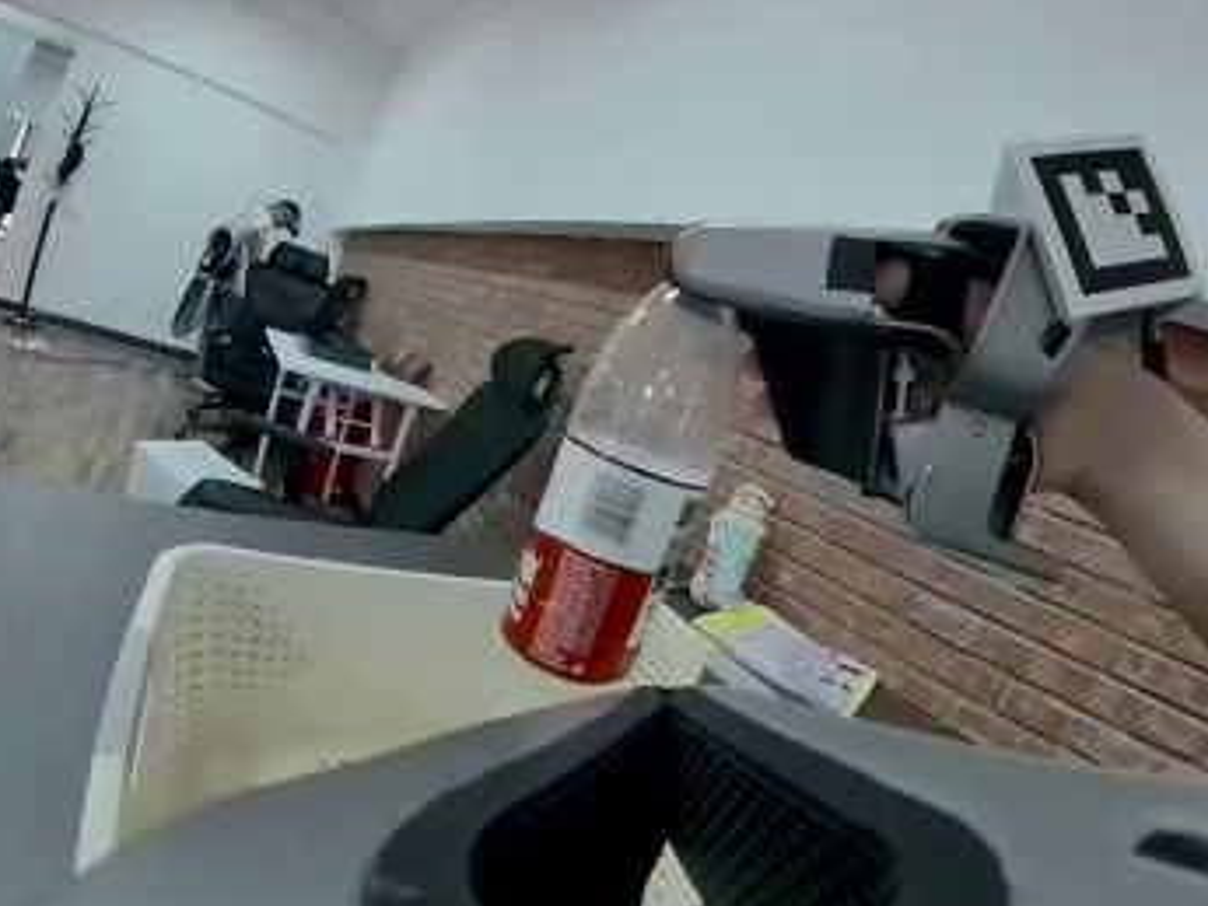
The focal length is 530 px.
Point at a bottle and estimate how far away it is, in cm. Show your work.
Position in the image: (656, 411)
Edges: (558, 458), (695, 513)
Span in the image = sqrt((695 - 558)^2 + (513 - 458)^2) = 148 px
Actual span: about 5.6 cm
Depth = focal length * actual span / span in the image = 530 * 5.6 / 148 = 20.1 cm
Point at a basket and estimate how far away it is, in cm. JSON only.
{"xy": [257, 669], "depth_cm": 26.8}
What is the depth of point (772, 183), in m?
0.957
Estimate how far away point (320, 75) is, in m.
3.477
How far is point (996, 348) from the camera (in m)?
0.149
